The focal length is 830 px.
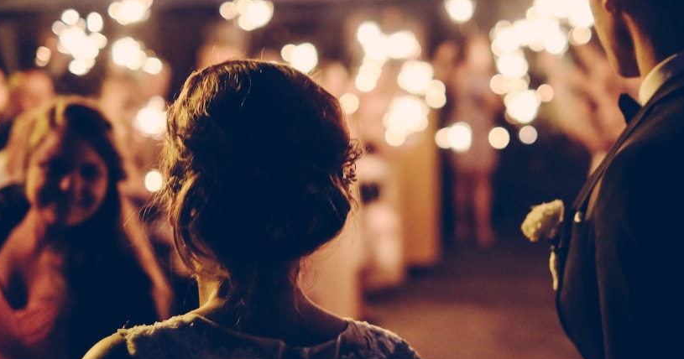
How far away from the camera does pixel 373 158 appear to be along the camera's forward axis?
25.0 ft

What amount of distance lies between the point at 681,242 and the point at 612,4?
23.4 inches

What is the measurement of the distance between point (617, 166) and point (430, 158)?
283 inches

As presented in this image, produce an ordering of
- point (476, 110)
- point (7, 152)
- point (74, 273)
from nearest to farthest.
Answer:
point (74, 273) → point (7, 152) → point (476, 110)

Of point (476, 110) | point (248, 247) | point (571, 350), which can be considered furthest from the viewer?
point (476, 110)

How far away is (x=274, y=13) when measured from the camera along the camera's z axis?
977 cm

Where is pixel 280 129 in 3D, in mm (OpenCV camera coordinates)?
(-103, -85, 1415)

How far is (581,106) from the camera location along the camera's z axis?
6.75 m

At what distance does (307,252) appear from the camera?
1.48m

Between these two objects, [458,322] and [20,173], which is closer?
[20,173]

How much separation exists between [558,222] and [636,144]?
0.47m

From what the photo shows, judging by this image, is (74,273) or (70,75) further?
(70,75)

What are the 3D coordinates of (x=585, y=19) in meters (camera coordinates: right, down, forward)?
(1.94, -1.28, 6.55)

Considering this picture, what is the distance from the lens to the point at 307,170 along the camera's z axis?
1.44 metres

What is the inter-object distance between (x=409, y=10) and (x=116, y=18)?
4.14 meters

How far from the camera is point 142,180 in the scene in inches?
206

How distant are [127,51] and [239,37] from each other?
335cm

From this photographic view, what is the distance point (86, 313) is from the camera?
2688mm

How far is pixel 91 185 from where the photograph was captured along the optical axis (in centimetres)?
282

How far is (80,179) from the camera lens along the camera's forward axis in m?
2.80

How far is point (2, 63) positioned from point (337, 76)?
2.90 m

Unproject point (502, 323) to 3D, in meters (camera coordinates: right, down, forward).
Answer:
(1.32, 1.18, 6.74)

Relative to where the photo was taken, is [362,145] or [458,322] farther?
[458,322]
